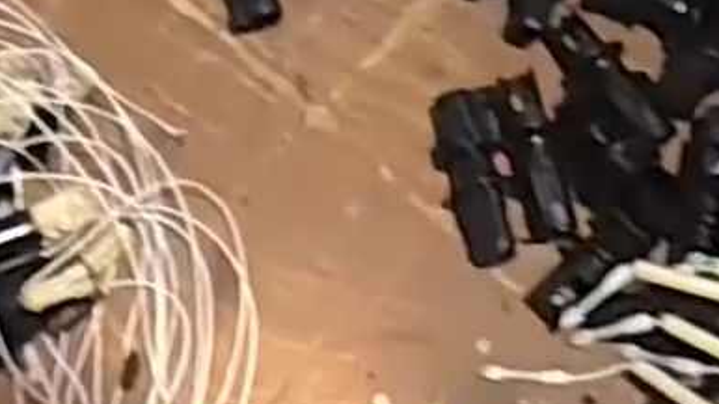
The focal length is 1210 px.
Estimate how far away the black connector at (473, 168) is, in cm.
45.8
